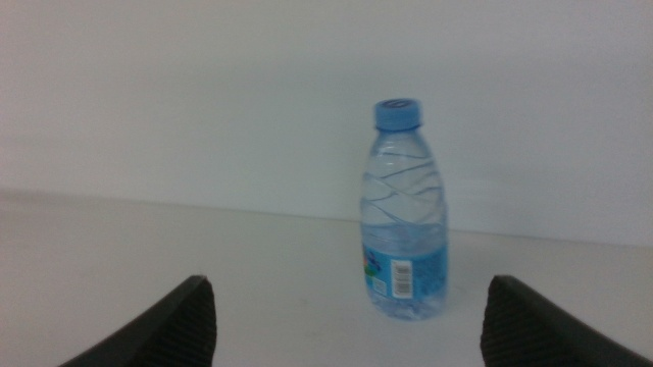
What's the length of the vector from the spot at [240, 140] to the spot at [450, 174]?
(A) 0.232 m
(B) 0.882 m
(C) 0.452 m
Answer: A
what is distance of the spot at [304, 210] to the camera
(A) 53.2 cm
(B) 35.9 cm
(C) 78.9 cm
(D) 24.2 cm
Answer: A
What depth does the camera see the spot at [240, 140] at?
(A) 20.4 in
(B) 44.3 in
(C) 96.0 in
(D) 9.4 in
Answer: A
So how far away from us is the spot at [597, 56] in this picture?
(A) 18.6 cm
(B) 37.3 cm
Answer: B
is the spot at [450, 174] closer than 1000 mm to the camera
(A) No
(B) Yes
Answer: B
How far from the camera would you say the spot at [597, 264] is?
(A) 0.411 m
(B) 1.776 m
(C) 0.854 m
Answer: A
